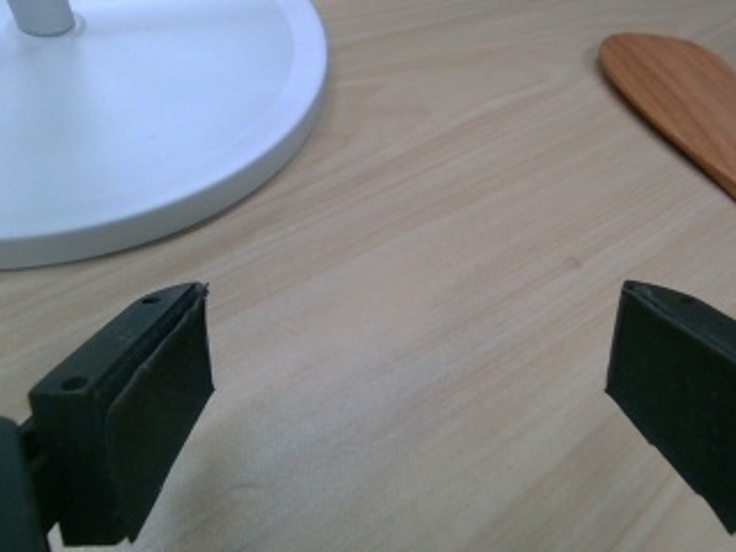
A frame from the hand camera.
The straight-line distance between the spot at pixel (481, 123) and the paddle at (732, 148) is 116 millimetres.
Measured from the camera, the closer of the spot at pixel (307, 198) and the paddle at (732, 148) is the spot at pixel (307, 198).
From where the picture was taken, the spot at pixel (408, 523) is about 118 millimetres away.
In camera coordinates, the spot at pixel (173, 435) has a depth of 79 millimetres.
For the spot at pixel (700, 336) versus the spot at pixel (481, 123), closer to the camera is the spot at pixel (700, 336).
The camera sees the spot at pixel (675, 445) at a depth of 79 millimetres.
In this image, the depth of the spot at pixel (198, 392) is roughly 89 millimetres.
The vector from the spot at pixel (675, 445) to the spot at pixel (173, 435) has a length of 79 millimetres.
